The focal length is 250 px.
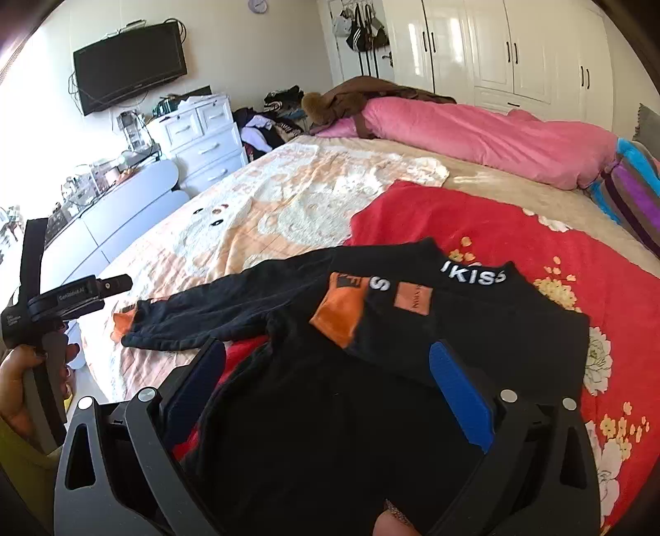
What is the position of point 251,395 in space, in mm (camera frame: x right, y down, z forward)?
(-74, 120, 217)

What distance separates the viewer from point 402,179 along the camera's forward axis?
0.575 m

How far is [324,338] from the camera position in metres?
0.265

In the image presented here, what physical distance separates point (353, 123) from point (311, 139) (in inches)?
8.15

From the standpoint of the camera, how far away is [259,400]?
21.4 cm

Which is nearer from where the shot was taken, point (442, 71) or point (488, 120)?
point (488, 120)

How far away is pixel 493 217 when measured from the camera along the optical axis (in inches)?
15.45

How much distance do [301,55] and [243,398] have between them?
3117 millimetres

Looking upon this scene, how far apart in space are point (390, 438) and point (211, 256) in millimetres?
423

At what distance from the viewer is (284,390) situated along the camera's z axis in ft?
0.730

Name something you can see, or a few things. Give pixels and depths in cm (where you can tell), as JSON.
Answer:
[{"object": "wardrobe", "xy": [495, 45]}, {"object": "striped pillow", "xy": [631, 193]}, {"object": "red floral blanket", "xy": [515, 231], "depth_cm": 36.0}, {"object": "pink duvet", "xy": [474, 132], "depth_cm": 59.1}]

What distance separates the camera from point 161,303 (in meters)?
0.352

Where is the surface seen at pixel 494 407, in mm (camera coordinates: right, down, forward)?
(53, 43, 59)

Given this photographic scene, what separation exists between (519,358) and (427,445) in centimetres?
13.5

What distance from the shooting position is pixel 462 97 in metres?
1.712

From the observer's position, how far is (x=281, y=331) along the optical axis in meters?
0.269

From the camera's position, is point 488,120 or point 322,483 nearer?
point 322,483

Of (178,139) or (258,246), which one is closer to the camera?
(258,246)
